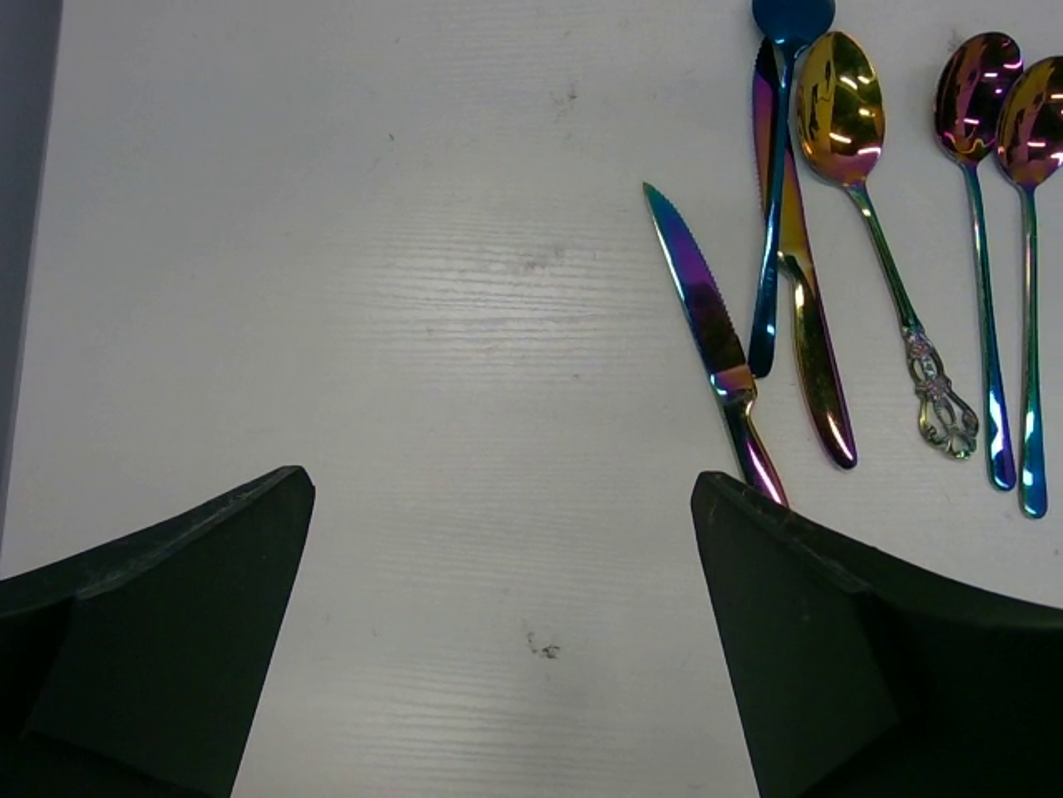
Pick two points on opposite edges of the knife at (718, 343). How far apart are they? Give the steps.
Physical size ≈ 2.0 cm
Edge pixels: (697, 351), (737, 337)
Size in the image = sqrt((737 - 697)^2 + (351 - 337)^2) = 42 px
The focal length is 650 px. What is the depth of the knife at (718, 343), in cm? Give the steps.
Depth = focal length * physical size / size in the image = 650 * 2.0 / 42 = 31.0 cm
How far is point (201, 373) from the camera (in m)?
0.332
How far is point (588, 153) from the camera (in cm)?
32.6
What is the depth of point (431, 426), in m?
0.318
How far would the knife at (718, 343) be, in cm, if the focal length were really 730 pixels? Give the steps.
Depth = focal length * physical size / size in the image = 730 * 2.0 / 42 = 34.8 cm
